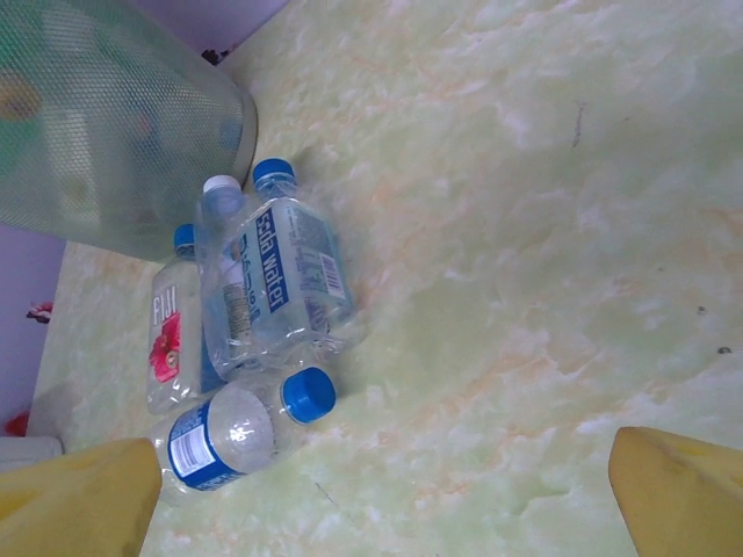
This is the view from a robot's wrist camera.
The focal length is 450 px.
Input: If the gripper moves 25 centimetres in the direction it points, is it still short of the blue-labelled bottle located at 300,302, or not?
Output: No
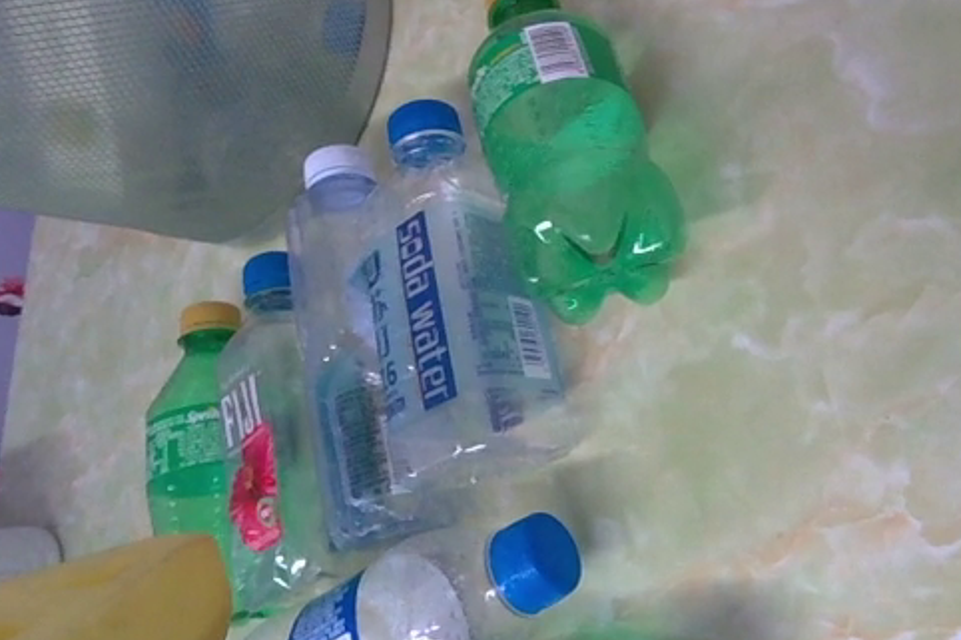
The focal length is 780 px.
Input: If the gripper moves 20 centimetres in the direction it points, is it still short of the blue-capped bottle located at 429,627, or not?
Output: No
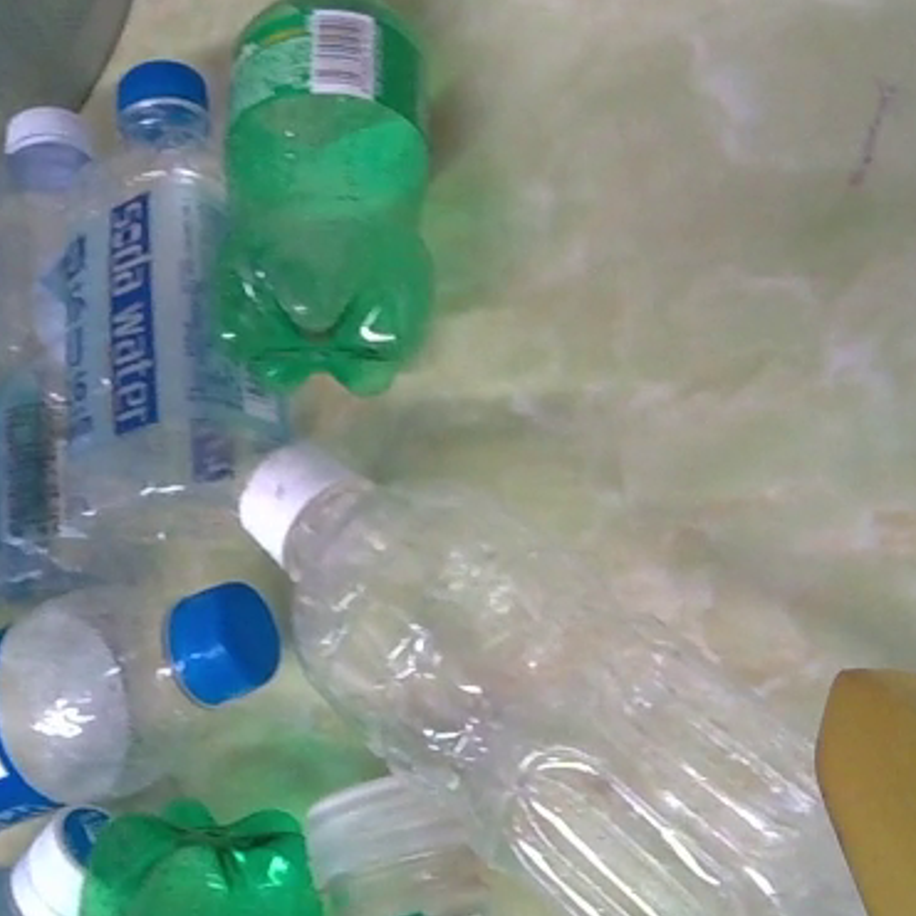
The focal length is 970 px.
Input: If the gripper moves 24 centimetres in the direction it points, is it still short of the white-capped bottle located at 25,902, or not?
Output: No
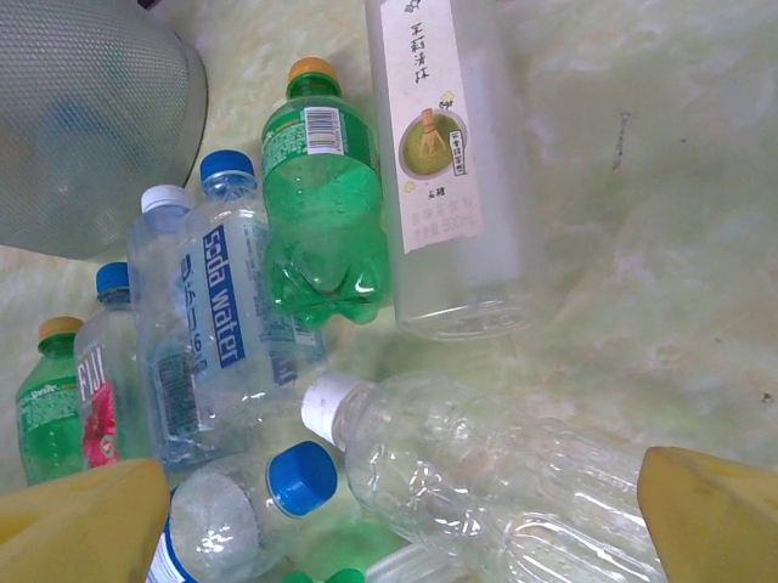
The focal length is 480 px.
Input: If the gripper moves 7 centimetres in the direction it points, is it still short of the frosted bottle located at 463,221, or not?
Output: Yes
